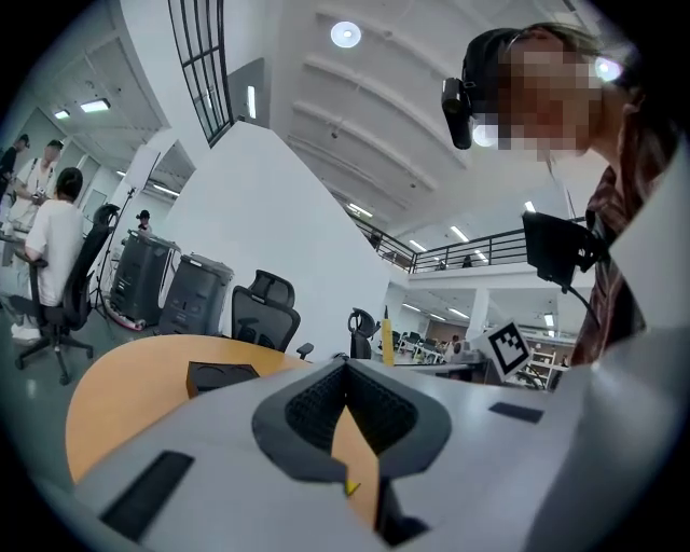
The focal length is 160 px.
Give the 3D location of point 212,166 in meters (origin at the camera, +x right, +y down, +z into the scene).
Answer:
(-2.236, -1.869, 2.000)

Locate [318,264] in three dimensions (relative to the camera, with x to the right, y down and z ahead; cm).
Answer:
(-41.0, -18.2, 254.9)

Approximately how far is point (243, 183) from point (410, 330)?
22.985 feet

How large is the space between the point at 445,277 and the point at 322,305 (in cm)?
319.9

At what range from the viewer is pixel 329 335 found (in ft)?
8.376

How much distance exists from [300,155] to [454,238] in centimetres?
698.8

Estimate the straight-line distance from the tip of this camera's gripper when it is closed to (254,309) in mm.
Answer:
1019

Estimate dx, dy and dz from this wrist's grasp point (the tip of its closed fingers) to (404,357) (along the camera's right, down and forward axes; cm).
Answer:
(269.1, 358.9, 648.1)

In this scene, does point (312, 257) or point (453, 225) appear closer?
point (312, 257)

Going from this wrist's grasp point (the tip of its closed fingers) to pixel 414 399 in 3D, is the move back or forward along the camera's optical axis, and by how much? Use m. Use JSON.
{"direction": "back", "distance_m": 0.053}

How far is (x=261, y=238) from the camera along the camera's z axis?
2.264 m

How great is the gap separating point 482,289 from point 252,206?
4549 millimetres

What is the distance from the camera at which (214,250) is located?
2008 mm

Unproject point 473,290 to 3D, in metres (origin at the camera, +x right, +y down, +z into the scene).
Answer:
(2.936, 0.328, 3.121)

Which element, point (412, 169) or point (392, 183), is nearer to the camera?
point (412, 169)

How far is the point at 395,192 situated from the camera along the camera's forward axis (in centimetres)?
577.9

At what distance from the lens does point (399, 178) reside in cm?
516.5

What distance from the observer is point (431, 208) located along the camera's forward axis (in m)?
5.234

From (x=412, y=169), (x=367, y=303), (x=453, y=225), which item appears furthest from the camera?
(x=453, y=225)

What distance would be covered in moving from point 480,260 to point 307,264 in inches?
180.37

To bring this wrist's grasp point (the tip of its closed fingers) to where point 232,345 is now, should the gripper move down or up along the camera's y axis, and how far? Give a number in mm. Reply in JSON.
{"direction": "down", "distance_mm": 309}

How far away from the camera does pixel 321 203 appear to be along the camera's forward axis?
2.629m

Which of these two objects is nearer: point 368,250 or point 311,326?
point 311,326

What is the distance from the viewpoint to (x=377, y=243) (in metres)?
4.946

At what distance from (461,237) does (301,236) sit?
6.176 m

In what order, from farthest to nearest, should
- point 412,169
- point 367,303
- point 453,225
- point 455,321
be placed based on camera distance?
point 455,321 → point 453,225 → point 412,169 → point 367,303

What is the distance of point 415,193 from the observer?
545.8 centimetres
